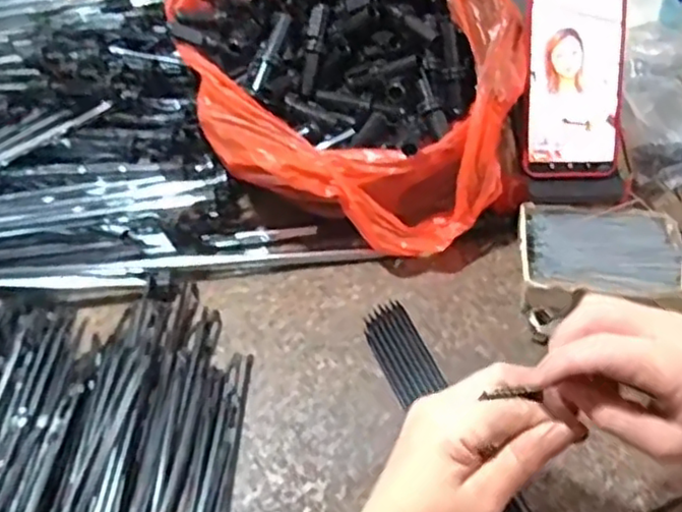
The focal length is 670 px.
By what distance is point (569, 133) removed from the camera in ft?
1.66

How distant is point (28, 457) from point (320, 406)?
0.547ft

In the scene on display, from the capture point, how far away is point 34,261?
554mm

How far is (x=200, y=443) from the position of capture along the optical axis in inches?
18.58

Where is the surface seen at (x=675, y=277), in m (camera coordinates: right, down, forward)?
(0.259, 0.018, 0.488)

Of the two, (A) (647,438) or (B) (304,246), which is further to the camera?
(B) (304,246)

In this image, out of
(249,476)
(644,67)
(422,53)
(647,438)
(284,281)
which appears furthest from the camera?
(644,67)

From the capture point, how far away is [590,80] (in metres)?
0.49

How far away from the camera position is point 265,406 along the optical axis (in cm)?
49.0

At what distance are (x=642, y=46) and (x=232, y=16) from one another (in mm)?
399

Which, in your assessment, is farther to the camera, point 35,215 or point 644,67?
point 644,67

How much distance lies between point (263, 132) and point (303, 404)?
194mm

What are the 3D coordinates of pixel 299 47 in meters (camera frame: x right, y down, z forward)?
(-0.031, -0.171, 0.548)

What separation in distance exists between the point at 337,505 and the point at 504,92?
29.5 centimetres

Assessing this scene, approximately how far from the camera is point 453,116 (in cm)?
51.5

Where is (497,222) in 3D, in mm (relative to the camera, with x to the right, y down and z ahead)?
(136, -29, 564)

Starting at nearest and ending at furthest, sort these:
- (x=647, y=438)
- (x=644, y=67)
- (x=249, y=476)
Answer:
(x=647, y=438) < (x=249, y=476) < (x=644, y=67)

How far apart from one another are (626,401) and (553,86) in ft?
0.90

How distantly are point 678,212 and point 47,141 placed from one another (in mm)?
531

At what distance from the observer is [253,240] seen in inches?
22.74

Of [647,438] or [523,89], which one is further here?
[523,89]

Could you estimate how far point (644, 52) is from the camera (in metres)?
0.63

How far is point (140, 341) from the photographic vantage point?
50.7cm
